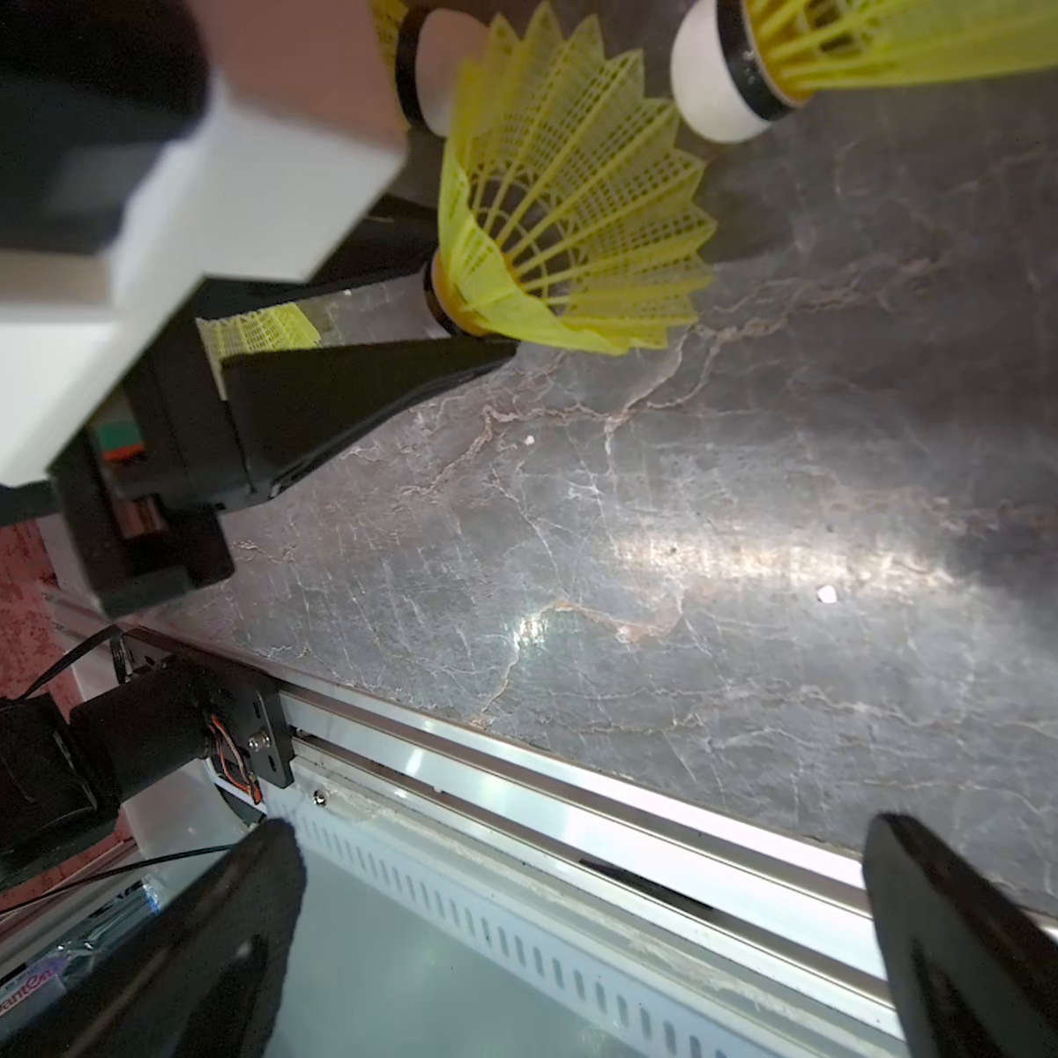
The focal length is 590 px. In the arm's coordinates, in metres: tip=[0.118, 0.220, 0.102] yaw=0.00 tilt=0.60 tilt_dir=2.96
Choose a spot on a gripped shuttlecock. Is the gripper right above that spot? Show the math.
Gripped shuttlecock: pixel (559, 244)
Where the gripper would land: (771, 606)
Gap right in the picture ~ -0.048 m
Gap up in the picture ~ 0.088 m
Picture right, in the arm's axes = (cos(yaw), sin(yaw)) = (cos(0.00), sin(0.00)) = (1.000, 0.000)
Picture up, in the arm's axes = (-sin(yaw), cos(yaw)) = (0.000, 1.000)
Move = gap right * picture right + gap up * picture up = -0.048 * (1.000, 0.000) + 0.088 * (0.000, 1.000) = (-0.048, 0.088) m
New position = tip + move = (0.118, 0.220) + (-0.048, 0.088) = (0.070, 0.308) m
Distance to move = sqrt((-0.048)**2 + 0.088**2) = 0.100 m
Lined up (within 0.02 m)? 0.100 >= 0.02, so no
